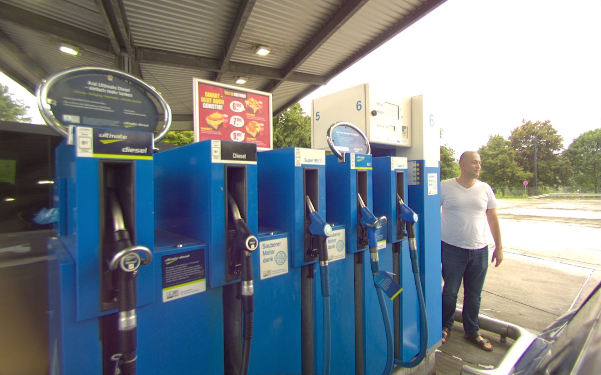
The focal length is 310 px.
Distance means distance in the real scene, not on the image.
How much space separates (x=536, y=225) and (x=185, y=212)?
1392 centimetres

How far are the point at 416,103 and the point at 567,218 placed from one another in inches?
667

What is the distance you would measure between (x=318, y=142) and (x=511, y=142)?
59.5m

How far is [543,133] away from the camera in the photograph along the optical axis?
47.8m

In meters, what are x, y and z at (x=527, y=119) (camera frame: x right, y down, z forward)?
(39.04, -10.46, 52.47)

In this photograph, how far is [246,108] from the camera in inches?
58.2

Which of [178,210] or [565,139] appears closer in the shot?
[178,210]

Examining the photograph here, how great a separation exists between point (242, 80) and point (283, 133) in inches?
13.6

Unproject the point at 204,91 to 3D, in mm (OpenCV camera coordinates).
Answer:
(-437, -424, 1474)

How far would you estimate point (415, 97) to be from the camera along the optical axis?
2.30m

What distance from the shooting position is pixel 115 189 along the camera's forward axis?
130 centimetres

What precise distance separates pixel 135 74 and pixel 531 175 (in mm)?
58238

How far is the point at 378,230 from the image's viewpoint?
10451 millimetres

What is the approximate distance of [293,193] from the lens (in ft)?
6.53

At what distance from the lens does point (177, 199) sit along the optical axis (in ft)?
7.70

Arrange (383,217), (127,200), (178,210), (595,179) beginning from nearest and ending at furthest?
(127,200)
(178,210)
(383,217)
(595,179)

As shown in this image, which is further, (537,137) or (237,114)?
(537,137)

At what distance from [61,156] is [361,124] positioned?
5.94 ft

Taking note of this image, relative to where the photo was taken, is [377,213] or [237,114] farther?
[377,213]

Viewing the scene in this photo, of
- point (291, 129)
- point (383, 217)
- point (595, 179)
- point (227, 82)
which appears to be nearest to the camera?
point (227, 82)

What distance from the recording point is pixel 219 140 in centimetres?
133

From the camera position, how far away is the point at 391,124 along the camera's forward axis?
1.77m

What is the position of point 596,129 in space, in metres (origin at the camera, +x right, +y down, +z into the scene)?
(48.10, -8.42, 49.87)
